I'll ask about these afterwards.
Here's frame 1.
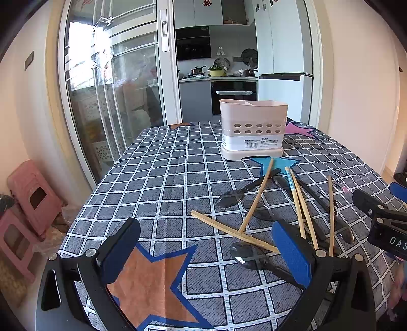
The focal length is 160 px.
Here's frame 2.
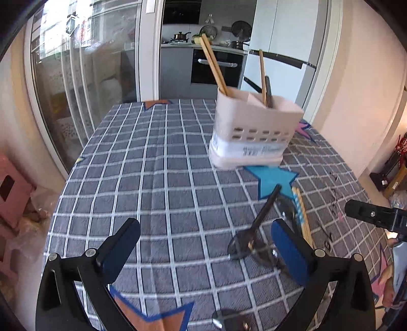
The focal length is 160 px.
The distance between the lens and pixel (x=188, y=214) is 21.5 cm.
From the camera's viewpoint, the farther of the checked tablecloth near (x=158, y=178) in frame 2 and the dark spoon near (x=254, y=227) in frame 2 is the checked tablecloth.
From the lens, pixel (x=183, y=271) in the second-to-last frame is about 15.1 cm away.
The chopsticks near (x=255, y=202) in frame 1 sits 22.0 cm from the camera.
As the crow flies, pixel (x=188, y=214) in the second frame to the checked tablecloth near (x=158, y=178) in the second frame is 8.4 cm.
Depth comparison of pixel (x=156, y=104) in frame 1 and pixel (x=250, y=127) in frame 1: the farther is pixel (x=156, y=104) in frame 1.
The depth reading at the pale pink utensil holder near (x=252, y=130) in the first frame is 31.8 cm.
